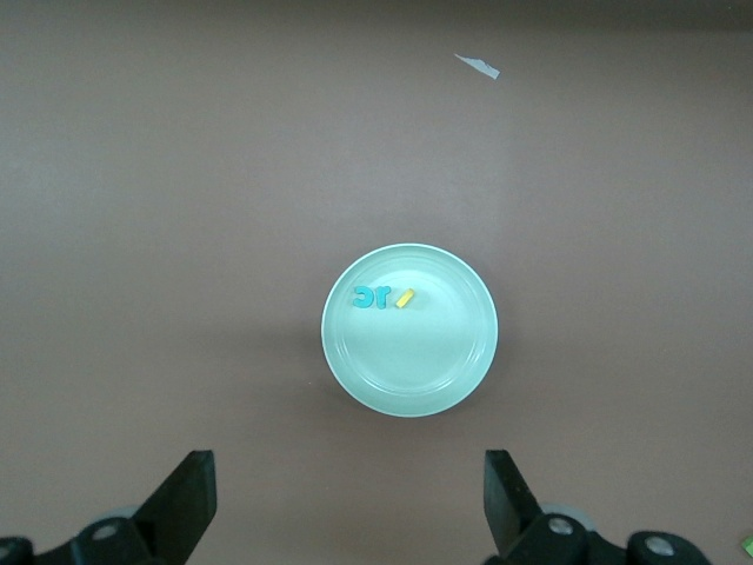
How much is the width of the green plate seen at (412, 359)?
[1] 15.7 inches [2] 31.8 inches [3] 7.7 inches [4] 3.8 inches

3

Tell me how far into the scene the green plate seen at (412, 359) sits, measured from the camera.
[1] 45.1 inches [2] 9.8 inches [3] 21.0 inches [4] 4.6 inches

3

